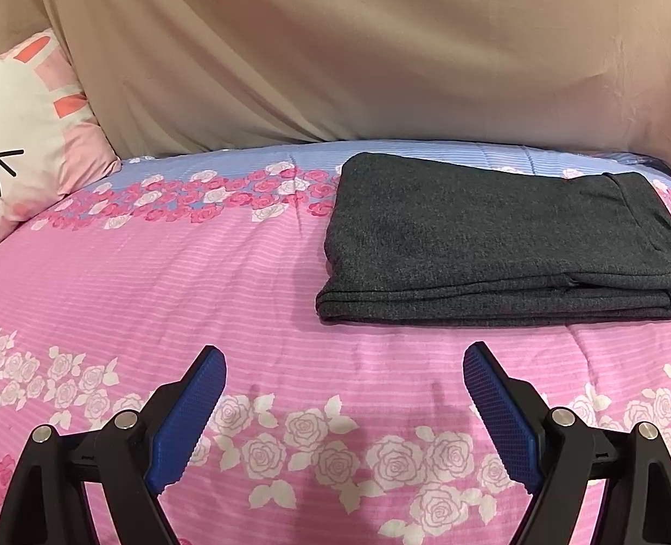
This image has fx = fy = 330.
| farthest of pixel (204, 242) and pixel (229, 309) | Pixel (204, 242). |
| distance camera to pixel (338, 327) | 0.200 m. |
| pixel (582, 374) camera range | 0.152 m. |
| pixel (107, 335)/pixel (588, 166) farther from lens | Pixel (588, 166). |
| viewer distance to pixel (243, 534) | 0.108 m. |
